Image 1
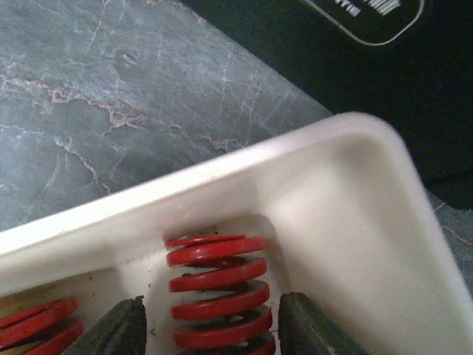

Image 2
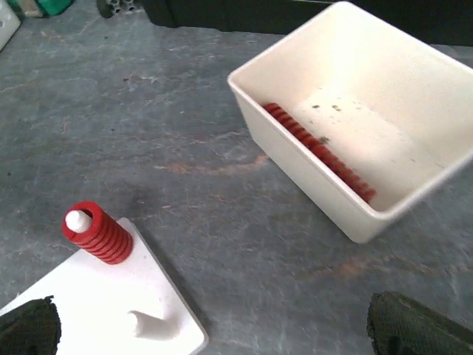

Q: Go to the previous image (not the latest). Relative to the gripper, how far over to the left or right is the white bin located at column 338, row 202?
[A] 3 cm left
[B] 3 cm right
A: [B]
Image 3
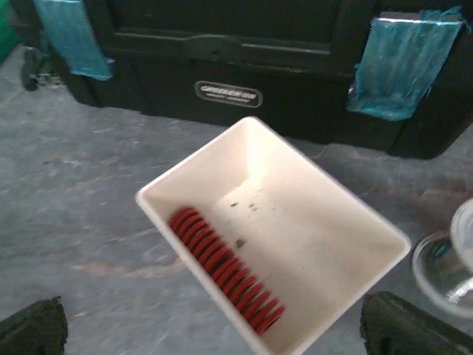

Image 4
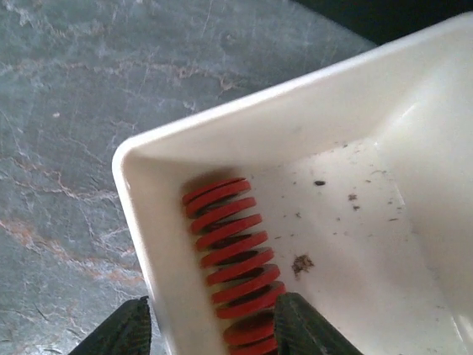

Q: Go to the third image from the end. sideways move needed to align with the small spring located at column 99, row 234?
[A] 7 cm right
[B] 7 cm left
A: [B]
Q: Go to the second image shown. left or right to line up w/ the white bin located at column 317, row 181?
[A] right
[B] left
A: [A]
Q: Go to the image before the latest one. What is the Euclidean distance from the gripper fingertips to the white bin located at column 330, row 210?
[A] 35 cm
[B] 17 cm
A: [B]
